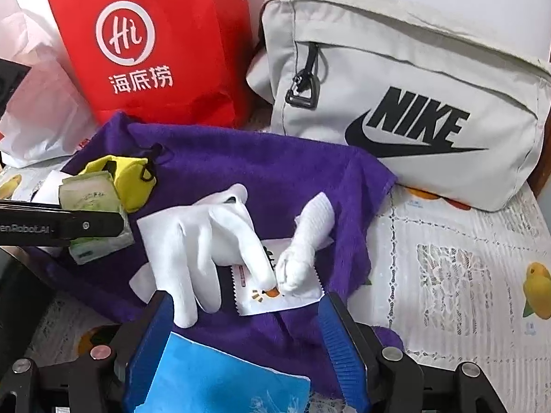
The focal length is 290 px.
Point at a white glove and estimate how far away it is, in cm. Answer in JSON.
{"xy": [185, 241], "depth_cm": 17.3}
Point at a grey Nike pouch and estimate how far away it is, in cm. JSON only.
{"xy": [396, 80], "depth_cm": 19.9}
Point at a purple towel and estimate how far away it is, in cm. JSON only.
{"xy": [283, 172], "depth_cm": 28.0}
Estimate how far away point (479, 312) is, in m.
0.166
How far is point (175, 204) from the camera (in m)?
0.275
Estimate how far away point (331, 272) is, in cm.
19.6
